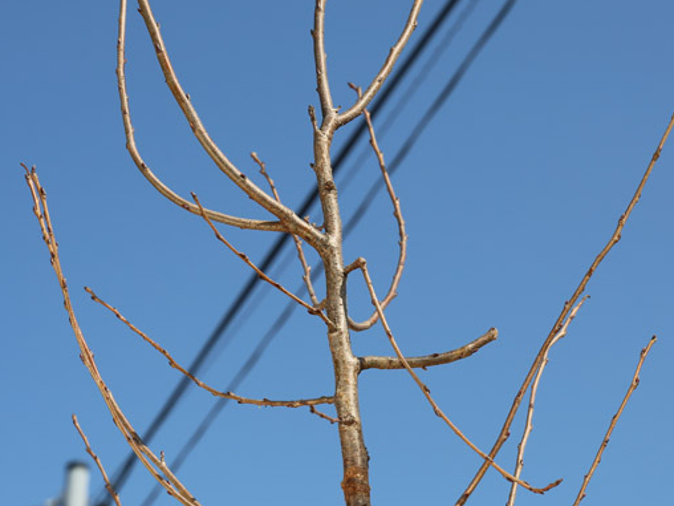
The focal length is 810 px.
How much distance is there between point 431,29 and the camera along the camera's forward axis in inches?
106

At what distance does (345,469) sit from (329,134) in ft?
2.46

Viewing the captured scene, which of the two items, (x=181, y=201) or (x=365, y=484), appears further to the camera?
(x=181, y=201)

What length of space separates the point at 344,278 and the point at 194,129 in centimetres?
43

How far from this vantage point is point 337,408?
1518 millimetres

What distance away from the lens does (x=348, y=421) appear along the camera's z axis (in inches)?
58.6

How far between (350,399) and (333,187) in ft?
1.54

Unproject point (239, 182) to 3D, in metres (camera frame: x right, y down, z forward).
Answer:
(-0.20, -0.14, 1.62)

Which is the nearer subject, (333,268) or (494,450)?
(494,450)

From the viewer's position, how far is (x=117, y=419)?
1.43 metres

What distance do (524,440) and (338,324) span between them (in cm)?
42

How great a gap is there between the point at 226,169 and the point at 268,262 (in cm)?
135

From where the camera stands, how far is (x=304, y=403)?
157 centimetres

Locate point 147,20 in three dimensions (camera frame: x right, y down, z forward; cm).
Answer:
(-37, -46, 157)

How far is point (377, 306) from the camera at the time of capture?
1.31 metres

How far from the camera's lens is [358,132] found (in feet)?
8.82

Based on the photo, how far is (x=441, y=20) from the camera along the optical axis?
8.93 ft

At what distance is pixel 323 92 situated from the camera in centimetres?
184

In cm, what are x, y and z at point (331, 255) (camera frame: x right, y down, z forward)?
(-1, 1, 166)

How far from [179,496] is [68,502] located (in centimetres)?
309
